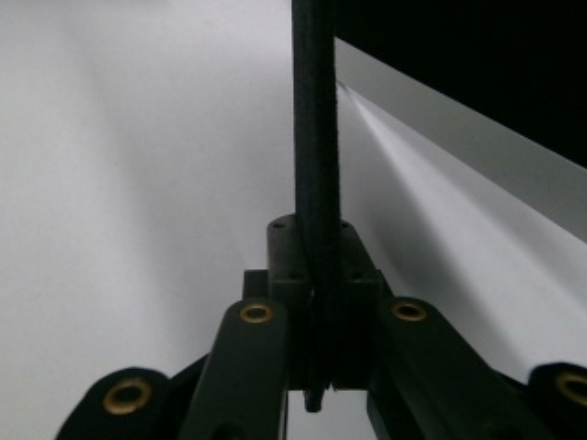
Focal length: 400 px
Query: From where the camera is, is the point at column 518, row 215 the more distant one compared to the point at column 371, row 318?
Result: yep
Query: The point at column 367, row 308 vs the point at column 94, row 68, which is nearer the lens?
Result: the point at column 367, row 308
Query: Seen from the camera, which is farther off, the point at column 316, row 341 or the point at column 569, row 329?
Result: the point at column 569, row 329
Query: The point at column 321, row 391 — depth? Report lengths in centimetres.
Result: approximately 8.2 centimetres
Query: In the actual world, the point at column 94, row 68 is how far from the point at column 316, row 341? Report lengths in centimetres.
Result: approximately 19.8 centimetres
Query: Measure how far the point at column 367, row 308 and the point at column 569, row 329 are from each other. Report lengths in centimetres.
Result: approximately 11.7 centimetres
